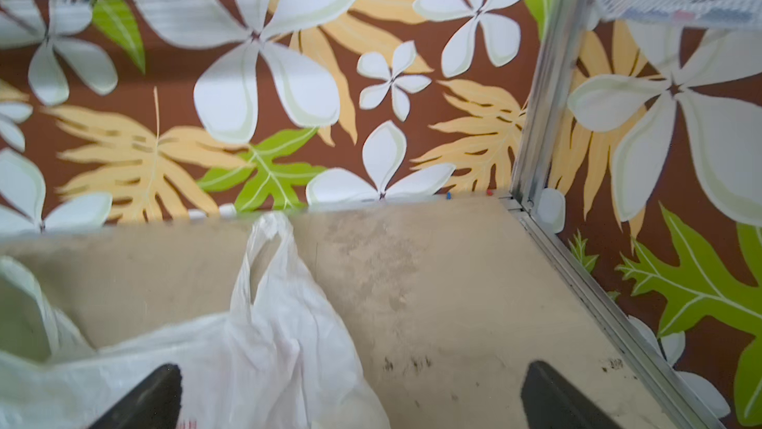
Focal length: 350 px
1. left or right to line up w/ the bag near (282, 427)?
Left, as far as I can tell.
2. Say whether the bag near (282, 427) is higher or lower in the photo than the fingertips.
The bag near (282, 427) is lower in the photo.
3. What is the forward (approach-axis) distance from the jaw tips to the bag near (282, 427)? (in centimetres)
Approximately 8.5 cm.
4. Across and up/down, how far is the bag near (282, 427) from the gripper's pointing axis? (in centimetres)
It's 5.0 cm left and 16.5 cm down in the gripper's frame.
